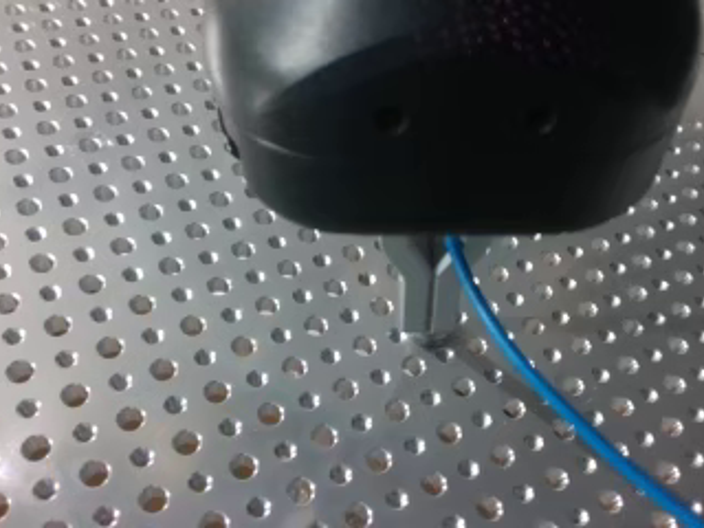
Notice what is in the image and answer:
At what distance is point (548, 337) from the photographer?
267 mm

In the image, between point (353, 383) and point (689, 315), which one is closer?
point (353, 383)

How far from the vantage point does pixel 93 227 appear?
0.869ft

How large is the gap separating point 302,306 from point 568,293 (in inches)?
4.51

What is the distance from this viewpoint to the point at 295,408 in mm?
232

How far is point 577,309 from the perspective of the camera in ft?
0.914

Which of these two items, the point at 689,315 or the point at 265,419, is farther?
the point at 689,315

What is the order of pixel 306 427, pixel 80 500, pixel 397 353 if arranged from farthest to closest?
pixel 397 353
pixel 306 427
pixel 80 500

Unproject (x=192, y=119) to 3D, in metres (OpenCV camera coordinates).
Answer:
(-0.072, -0.065, 0.310)

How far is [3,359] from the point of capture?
0.227m

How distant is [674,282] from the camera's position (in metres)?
0.297

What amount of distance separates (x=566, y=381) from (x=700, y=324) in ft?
0.248

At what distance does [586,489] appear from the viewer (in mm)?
230

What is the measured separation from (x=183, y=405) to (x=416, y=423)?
8.1 centimetres

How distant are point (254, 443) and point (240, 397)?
1.7 centimetres

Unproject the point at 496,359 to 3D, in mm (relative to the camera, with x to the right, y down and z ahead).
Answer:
(56, 37, 257)

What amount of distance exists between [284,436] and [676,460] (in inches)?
5.71

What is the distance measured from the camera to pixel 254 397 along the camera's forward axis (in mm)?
232

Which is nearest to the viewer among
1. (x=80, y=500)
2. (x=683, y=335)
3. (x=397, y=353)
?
(x=80, y=500)

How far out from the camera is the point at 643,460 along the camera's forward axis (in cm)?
24.0

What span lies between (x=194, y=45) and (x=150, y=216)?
112 millimetres

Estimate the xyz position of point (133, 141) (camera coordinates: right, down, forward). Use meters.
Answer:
(-0.095, -0.053, 0.297)
